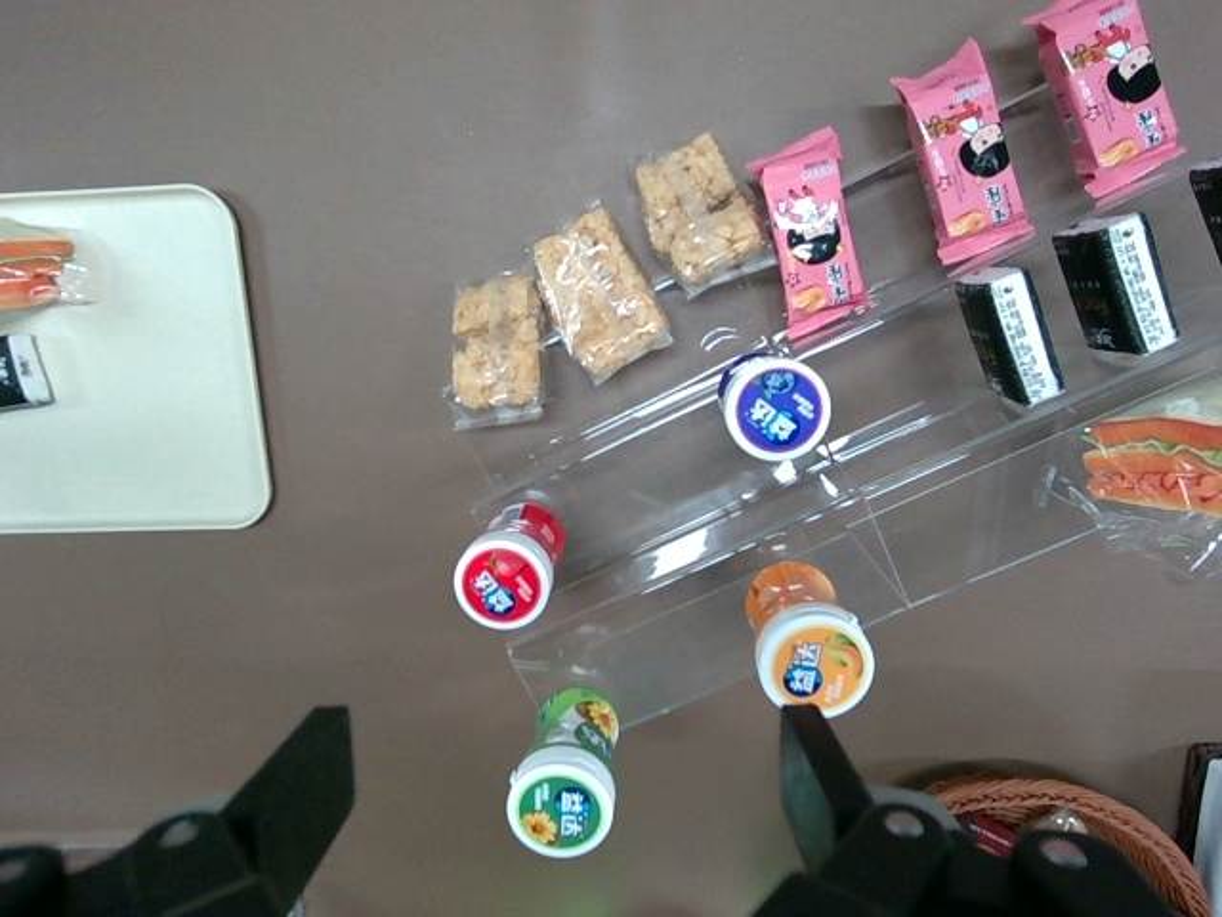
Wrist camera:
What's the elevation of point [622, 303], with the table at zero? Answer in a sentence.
It's 1.9 inches up.
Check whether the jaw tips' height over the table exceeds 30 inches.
no
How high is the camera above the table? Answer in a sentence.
It's 22.0 inches up.
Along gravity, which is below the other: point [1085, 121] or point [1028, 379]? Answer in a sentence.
Point [1085, 121] is lower.
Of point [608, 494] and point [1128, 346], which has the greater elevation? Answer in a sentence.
It's point [1128, 346].
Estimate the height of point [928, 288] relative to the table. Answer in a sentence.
It's 0.0 inches up.
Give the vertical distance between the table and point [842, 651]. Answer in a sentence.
It's 9.0 inches up.
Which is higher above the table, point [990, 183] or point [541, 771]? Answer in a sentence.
It's point [541, 771].
